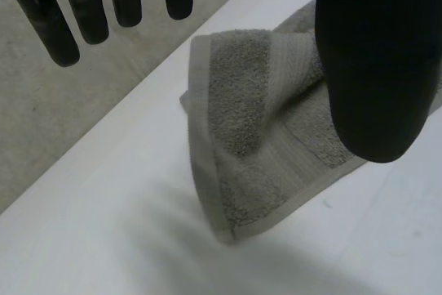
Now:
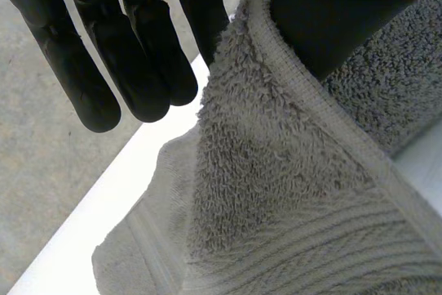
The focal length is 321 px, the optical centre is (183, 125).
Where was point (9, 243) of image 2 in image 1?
out of view
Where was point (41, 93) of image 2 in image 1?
[9, 62]
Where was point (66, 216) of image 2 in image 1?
[18, 195]
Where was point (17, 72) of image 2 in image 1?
out of view
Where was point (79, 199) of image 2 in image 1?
[34, 179]
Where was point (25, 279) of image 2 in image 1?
out of view
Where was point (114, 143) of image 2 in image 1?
[79, 126]
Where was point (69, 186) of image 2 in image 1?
[26, 164]
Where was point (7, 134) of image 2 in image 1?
out of view
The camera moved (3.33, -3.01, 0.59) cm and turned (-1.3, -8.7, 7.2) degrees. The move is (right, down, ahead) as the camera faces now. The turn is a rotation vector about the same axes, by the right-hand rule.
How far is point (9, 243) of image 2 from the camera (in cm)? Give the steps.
Match in image 1: out of view, so can't triangulate
Estimated depth ≈ 58.4 cm
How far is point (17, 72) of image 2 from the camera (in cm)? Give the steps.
Match in image 1: out of view, so can't triangulate
Estimated depth ≈ 57.1 cm
